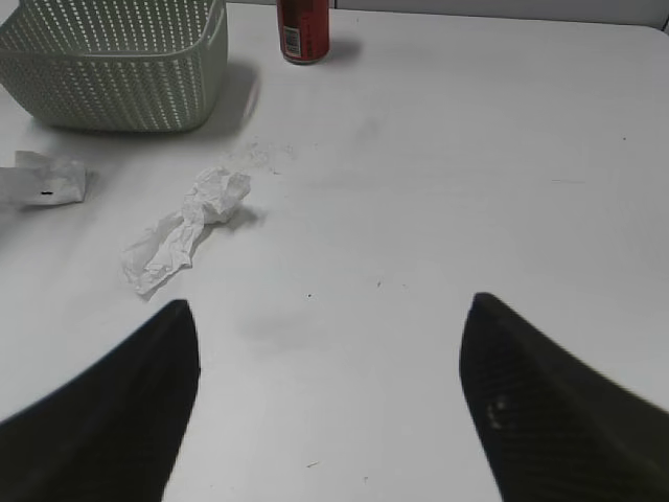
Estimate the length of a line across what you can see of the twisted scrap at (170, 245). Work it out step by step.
Actual span ≈ 11.9 cm
Endpoints: (132, 285), (242, 173)
Apparent span = √((242 - 132)² + (285 - 173)²) = 157 px
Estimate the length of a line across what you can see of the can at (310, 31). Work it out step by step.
Actual span ≈ 5.2 cm
Endpoints: (279, 32), (328, 31)
Apparent span = √((328 - 279)² + (32 - 31)²) = 49 px
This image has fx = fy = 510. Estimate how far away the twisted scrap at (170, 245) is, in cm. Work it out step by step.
Distance from the camera = focal length × actual span / apparent span = 510 × 11.9 / 157 = 38.7 cm
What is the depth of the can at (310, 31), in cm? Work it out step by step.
Distance from the camera = focal length × actual span / apparent span = 510 × 5.2 / 49 = 54.1 cm
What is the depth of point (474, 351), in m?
0.112
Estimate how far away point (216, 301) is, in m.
0.371
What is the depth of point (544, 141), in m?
0.486
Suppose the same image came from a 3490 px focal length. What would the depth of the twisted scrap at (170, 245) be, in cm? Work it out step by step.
Distance from the camera = focal length × actual span / apparent span = 3490 × 11.9 / 157 = 264.5 cm
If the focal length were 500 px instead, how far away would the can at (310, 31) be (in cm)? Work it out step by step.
Distance from the camera = focal length × actual span / apparent span = 500 × 5.2 / 49 = 53.1 cm
